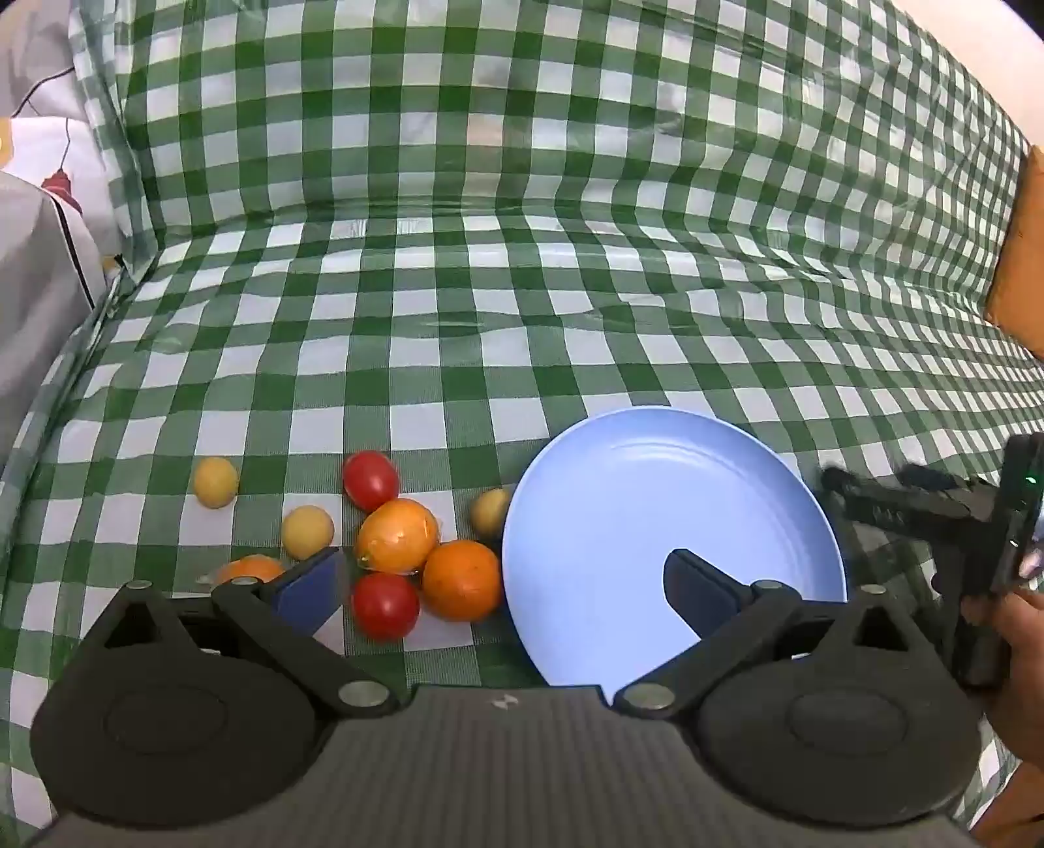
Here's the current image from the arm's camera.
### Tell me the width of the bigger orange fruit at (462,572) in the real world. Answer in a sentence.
The span of the bigger orange fruit at (462,572) from edge to edge is 3.6 cm.

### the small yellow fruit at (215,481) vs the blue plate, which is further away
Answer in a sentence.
When the small yellow fruit at (215,481) and the blue plate are compared by camera distance, the farther is the blue plate.

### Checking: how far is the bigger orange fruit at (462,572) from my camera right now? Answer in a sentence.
The distance between the lens and the bigger orange fruit at (462,572) is 21.0 cm.

